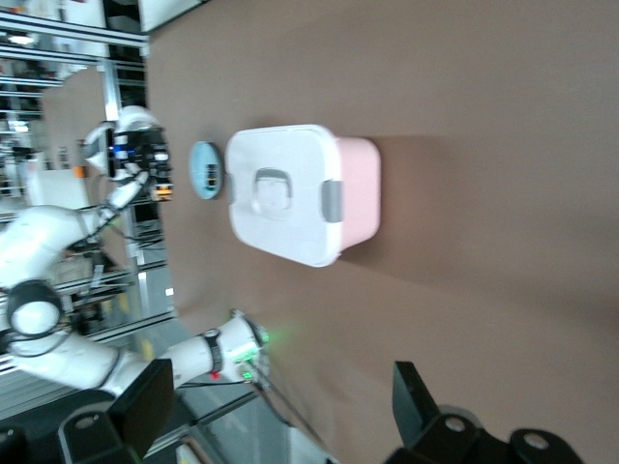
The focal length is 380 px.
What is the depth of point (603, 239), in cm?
45.5
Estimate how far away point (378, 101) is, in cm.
67.4
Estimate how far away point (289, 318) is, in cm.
101.4
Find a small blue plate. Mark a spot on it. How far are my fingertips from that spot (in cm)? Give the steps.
Where the fingertips would meet: pixel (287, 369), depth ≈ 16.4 cm
Small blue plate: pixel (205, 170), depth ≈ 120.7 cm
Forward = object depth - fingertip depth = 120.7 - 16.4 = 104.3 cm
Right of the fingertips ≈ -33.3 cm
Down from the fingertips ≈ -26.3 cm
Straight-line distance = sqrt(forward^2 + right^2 + down^2) = sqrt(104.3^2 + (-33.3)^2 + (-26.3)^2) = 112.6 cm
